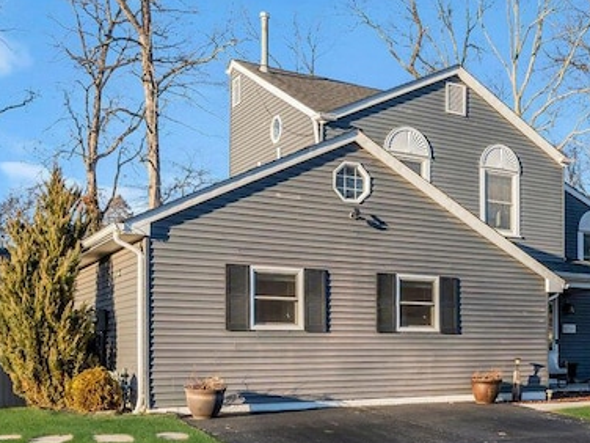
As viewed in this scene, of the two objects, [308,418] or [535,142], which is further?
[535,142]

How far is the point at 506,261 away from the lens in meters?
15.4

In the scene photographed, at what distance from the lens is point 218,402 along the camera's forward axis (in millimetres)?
11961

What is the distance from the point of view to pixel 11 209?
46314 millimetres

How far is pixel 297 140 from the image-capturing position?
17.6 meters

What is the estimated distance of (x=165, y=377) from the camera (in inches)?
489

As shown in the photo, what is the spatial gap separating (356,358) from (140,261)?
408cm

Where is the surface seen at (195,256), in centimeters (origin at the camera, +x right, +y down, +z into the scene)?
(-155, 55, 1276)

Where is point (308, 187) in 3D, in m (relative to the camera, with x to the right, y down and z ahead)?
(0.23, -0.57, 13.63)

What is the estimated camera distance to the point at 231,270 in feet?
42.5

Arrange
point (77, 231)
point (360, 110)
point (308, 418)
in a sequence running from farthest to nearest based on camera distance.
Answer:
point (360, 110) → point (77, 231) → point (308, 418)

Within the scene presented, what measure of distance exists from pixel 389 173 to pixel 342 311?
2.65 m

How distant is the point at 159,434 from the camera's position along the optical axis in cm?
1028

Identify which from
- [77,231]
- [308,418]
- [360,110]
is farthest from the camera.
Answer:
[360,110]

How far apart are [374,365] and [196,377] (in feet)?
10.5

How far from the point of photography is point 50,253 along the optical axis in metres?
13.8

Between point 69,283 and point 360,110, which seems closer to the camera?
point 69,283

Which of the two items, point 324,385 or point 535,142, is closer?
point 324,385

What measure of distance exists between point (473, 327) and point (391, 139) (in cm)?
489

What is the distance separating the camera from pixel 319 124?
663 inches

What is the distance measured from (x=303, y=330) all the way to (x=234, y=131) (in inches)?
340

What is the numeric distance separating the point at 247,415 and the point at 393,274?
12.0 feet

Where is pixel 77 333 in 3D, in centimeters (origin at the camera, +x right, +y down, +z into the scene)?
(-358, 186, 1368)
